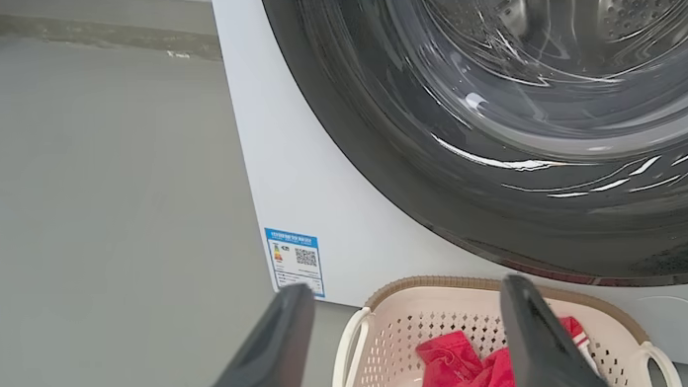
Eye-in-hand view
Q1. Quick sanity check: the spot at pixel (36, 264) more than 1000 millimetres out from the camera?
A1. No

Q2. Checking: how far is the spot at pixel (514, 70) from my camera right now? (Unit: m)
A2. About 0.38 metres

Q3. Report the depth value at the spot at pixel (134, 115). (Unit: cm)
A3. About 102 centimetres

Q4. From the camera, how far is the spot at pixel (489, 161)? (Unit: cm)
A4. About 38 centimetres

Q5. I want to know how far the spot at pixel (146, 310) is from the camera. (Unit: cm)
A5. About 65 centimetres

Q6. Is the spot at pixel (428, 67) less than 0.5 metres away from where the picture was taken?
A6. Yes

